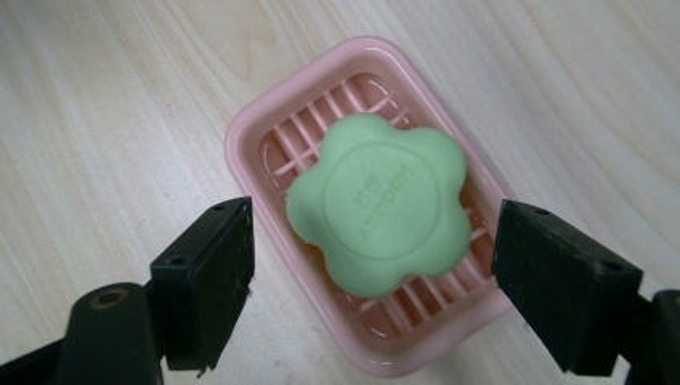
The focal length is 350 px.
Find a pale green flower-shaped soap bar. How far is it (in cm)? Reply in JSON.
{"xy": [374, 207], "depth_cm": 11.5}
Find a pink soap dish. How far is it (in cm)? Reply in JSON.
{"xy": [395, 331], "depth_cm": 14.0}
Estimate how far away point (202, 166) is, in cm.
17.8
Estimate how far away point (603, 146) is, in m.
0.16
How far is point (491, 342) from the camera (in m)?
0.16
